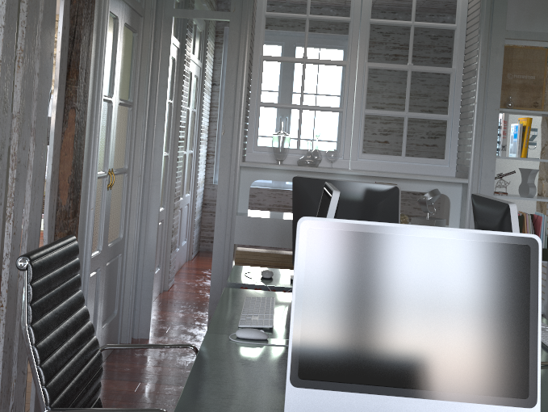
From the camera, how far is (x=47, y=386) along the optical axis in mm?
1843

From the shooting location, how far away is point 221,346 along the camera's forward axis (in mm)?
2205

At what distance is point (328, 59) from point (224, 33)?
3719 millimetres

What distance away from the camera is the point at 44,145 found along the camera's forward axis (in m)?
2.84

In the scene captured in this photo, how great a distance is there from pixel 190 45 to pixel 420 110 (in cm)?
236

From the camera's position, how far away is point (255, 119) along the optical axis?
5.00 meters

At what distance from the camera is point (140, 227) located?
15.5ft

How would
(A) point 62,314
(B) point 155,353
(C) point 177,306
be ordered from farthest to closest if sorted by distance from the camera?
(C) point 177,306 → (B) point 155,353 → (A) point 62,314

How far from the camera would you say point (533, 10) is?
5.68 m

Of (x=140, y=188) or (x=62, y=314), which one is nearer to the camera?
(x=62, y=314)

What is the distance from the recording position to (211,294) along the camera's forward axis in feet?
15.6

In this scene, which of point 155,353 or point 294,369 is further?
point 155,353

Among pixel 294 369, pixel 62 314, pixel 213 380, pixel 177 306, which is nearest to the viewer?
pixel 294 369

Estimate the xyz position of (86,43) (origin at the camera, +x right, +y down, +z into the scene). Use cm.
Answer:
(-84, -73, 313)

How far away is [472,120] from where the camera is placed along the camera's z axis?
4.64 metres

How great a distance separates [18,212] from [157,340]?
233 centimetres

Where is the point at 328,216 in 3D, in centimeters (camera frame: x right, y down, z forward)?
(18, 3, 235)

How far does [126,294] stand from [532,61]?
10.1ft

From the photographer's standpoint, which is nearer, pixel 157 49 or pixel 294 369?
pixel 294 369

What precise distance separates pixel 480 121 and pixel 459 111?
0.37 metres

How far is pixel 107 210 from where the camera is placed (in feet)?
13.1

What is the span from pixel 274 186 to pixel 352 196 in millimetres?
5561

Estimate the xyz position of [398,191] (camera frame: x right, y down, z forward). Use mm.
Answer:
(510, -63, 2960)
